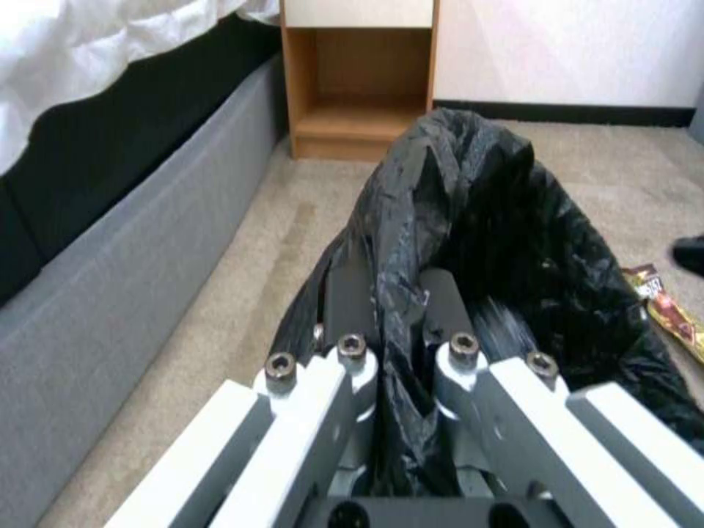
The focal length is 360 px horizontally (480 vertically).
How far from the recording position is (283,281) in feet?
2.345

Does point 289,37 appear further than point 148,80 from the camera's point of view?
Yes

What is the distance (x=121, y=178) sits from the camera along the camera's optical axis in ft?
1.694

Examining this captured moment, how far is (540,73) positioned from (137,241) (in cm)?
122.6

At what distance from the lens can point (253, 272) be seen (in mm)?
734

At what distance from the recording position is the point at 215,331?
24.77 inches

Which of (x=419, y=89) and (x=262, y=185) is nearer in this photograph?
(x=262, y=185)

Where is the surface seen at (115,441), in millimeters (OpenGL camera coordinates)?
(-331, -189, -493)

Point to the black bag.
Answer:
(484, 221)

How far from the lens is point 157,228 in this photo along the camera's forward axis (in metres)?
0.561

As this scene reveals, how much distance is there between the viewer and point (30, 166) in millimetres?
393

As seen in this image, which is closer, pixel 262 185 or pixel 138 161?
pixel 138 161

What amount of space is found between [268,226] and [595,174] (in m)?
0.887

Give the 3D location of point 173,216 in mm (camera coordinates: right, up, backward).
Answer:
(-300, 57, -597)

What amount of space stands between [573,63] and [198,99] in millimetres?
1136

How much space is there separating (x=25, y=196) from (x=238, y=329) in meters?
0.323

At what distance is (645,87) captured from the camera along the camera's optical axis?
1138 millimetres

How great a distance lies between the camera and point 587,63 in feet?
3.731
